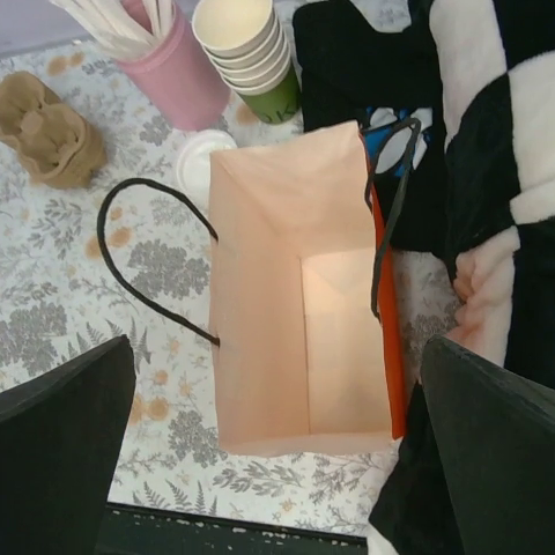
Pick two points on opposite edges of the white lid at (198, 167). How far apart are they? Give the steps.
True size ≈ 9.1 cm
Edges: (186, 195), (216, 131)
Size in the image = √((216 − 186)² + (195 − 131)²) = 71 px
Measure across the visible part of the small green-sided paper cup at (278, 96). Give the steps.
True size ≈ 6.5 cm
Edges: (252, 109), (298, 87)
Size in the image = √((298 − 252)² + (109 − 87)²) = 51 px
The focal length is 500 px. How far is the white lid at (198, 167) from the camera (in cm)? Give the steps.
Depth = focal length × true size ÷ size in the image = 500 × 9.1 ÷ 71 = 64.1 cm
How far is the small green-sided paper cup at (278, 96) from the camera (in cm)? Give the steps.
Depth = focal length × true size ÷ size in the image = 500 × 6.5 ÷ 51 = 63.7 cm
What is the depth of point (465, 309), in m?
0.41
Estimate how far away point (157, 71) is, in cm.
59.6
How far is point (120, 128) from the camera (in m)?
0.76
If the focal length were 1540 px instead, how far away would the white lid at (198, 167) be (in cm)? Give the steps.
Depth = focal length × true size ÷ size in the image = 1540 × 9.1 ÷ 71 = 197.4 cm
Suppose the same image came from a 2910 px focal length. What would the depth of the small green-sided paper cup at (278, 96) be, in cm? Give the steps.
Depth = focal length × true size ÷ size in the image = 2910 × 6.5 ÷ 51 = 370.9 cm
